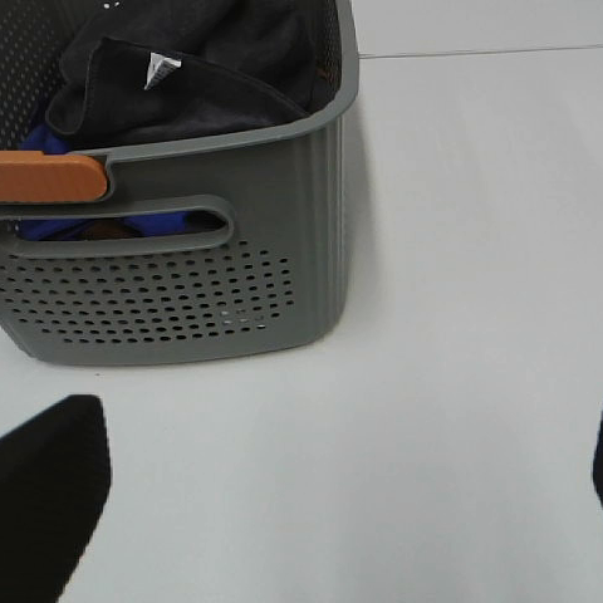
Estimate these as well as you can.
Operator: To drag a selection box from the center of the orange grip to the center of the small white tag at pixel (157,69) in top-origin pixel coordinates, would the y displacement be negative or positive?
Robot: negative
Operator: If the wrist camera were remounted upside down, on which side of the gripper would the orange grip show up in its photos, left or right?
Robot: right
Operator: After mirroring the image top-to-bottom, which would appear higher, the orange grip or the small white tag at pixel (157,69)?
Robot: the orange grip
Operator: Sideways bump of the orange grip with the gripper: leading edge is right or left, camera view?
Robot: left
